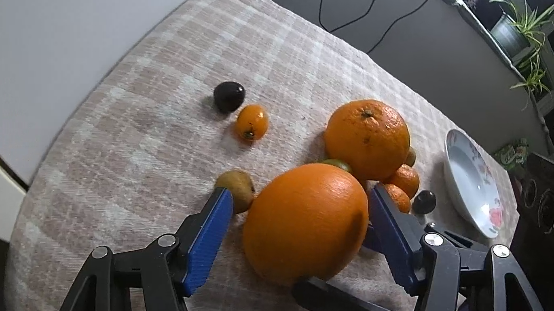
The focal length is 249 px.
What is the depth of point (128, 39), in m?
0.17
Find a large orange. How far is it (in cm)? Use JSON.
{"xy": [306, 221], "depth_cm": 10.6}
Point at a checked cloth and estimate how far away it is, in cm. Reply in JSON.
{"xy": [177, 67], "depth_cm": 18.3}
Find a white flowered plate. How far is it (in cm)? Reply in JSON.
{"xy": [468, 180], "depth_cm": 32.7}
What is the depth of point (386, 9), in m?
0.54
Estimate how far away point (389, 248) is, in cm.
8.4
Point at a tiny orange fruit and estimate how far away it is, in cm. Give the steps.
Position in the image: (252, 121)
Endpoints: (237, 137), (264, 110)
Size in pixels = √((264 − 237)² + (137 − 110)²) = 38 px
Physical size ≈ 2.7 cm
Depth = focal length × physical size / size in pixels = 249 × 2.7 / 38 = 17.7 cm
